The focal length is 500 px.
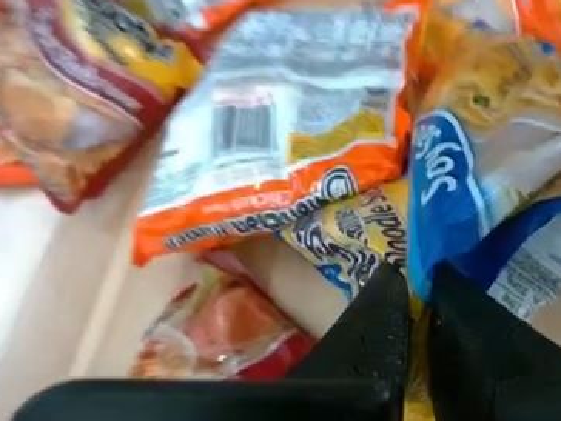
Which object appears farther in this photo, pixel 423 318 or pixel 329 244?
pixel 329 244

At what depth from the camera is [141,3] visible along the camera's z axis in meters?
0.31

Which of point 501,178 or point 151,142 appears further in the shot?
point 151,142

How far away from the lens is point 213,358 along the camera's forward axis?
0.633 ft

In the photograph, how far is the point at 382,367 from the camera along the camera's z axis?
6.1cm

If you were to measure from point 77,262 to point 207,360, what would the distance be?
12.5 cm

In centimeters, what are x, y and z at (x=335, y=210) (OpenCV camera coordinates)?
(1.9, 0.0, 17.2)

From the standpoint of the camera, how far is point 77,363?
10.32 inches

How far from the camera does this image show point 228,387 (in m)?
0.04

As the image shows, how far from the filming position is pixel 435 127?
111 millimetres

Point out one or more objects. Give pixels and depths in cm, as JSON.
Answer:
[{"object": "orange packet", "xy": [290, 125], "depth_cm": 19.0}]

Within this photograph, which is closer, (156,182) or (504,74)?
(504,74)

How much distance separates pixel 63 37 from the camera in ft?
0.90

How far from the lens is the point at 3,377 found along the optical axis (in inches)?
10.94

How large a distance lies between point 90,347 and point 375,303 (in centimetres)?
21.7

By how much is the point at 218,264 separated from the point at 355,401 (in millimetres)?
187

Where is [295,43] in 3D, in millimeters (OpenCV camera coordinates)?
(7, -72, 215)
